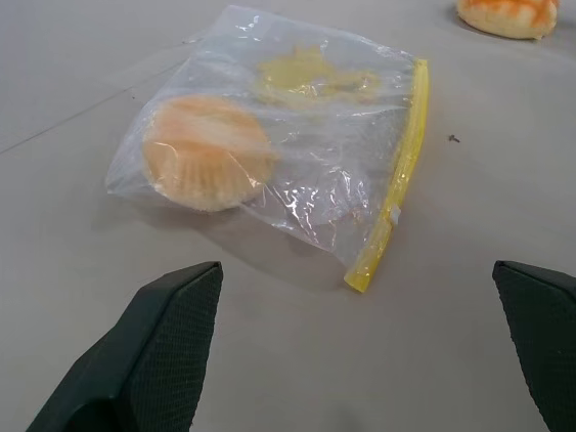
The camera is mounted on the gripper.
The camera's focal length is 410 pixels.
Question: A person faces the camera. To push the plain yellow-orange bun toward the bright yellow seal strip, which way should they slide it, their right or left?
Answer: left

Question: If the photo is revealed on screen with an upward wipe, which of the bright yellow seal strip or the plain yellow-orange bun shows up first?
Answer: the bright yellow seal strip

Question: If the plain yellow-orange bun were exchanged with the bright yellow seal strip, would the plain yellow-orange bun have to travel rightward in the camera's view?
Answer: yes

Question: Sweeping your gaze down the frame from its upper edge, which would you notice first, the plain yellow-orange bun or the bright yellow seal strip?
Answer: the plain yellow-orange bun

